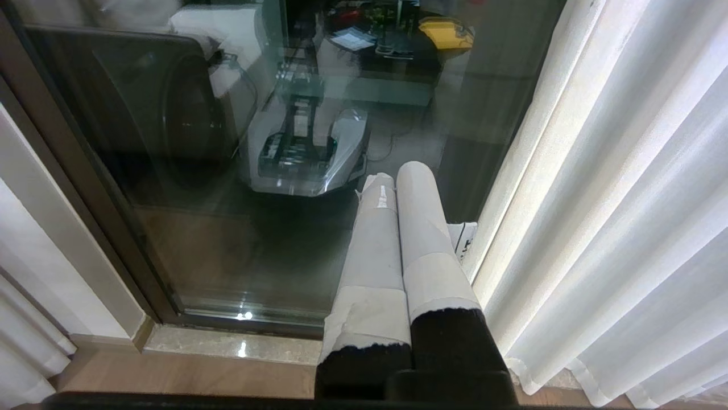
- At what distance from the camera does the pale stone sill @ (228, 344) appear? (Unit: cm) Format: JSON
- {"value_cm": 122.4}
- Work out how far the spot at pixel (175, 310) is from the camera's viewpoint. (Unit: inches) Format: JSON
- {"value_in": 47.3}
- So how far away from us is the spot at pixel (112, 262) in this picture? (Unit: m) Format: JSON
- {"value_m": 1.012}
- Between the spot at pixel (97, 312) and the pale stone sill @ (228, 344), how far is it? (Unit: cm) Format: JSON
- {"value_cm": 39.1}
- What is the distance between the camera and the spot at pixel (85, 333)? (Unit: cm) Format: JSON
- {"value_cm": 114.5}
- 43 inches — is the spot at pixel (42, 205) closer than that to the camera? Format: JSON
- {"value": true}
